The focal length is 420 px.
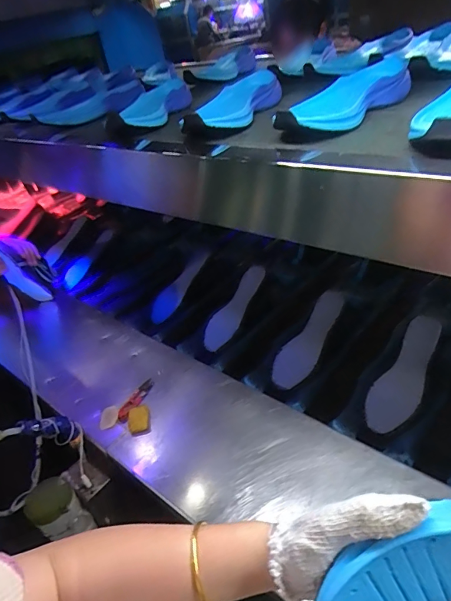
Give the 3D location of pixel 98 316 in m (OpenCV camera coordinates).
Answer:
(-0.326, 0.040, 1.067)

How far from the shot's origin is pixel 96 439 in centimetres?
73.4

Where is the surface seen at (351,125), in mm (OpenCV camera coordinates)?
(159, -221, 527)

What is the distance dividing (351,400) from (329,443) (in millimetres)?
134

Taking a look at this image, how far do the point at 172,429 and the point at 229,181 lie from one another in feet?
1.45

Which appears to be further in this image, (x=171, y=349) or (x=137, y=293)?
(x=137, y=293)

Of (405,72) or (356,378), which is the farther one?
(356,378)

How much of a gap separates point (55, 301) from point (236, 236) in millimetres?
545

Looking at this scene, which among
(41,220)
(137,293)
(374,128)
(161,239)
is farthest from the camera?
(41,220)

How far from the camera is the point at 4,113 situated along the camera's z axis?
1.06 metres

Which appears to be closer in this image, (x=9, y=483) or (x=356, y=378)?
(x=356, y=378)

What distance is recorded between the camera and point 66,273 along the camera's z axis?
133.8 cm

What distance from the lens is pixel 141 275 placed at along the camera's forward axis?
4.223 feet

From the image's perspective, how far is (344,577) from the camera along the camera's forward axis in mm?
264

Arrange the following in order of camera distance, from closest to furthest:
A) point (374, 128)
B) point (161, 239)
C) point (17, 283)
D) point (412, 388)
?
point (374, 128)
point (412, 388)
point (17, 283)
point (161, 239)

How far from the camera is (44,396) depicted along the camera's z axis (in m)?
0.87

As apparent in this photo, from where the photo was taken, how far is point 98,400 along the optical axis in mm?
818

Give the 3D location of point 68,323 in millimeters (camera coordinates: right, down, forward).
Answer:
(-400, 58, 1060)

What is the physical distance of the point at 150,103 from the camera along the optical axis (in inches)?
31.14

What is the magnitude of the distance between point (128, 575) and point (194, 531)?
0.195 feet

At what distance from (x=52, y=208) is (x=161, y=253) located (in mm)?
984

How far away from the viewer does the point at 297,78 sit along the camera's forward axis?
2.725 feet

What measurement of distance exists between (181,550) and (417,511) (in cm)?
18.5
